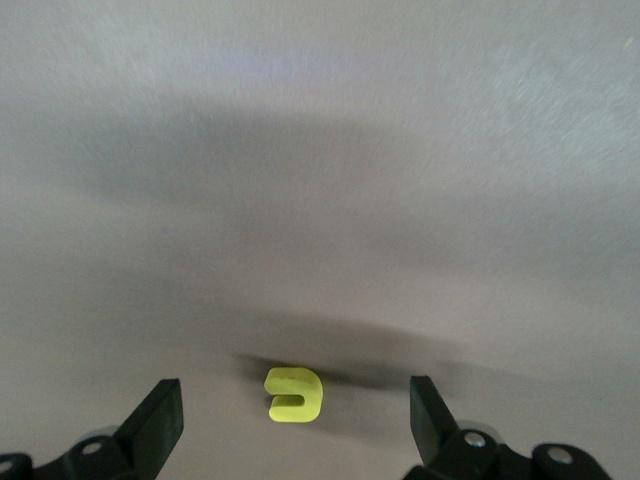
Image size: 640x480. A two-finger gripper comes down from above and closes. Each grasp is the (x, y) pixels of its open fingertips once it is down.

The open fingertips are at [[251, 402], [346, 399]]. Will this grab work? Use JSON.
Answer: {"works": true}

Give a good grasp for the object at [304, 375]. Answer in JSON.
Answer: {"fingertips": [[247, 388], [348, 395]]}

